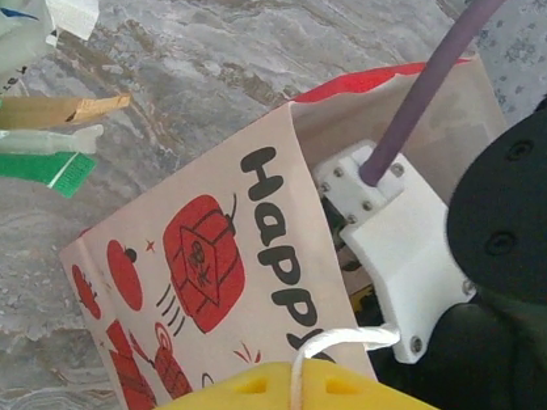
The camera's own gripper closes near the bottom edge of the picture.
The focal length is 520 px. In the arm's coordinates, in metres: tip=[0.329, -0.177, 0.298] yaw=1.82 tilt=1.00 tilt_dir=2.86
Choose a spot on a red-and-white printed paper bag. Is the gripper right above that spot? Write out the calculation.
Red-and-white printed paper bag: pixel (189, 263)
Spot straight below the gripper: (2, 391)
Error right in the image ≈ 0.028 m
Error up in the image ≈ 0.048 m
Image right, in the arm's axes = (cos(yaw), sin(yaw)) = (cos(1.82), sin(1.82)) = (-0.247, 0.969)
Image up, in the arm's axes = (-sin(yaw), cos(yaw)) = (-0.969, -0.247)
Move = error right × image right + error up × image up = 0.028 × (-0.247, 0.969) + 0.048 × (-0.969, -0.247) = (-0.053, 0.015) m
New position = tip + move = (0.329, -0.177) + (-0.053, 0.015) = (0.276, -0.162) m
Length of the move = √((-0.053)² + 0.015²) = 0.055 m
Lined up (within 0.02 m)? 0.055 ≥ 0.02, so no
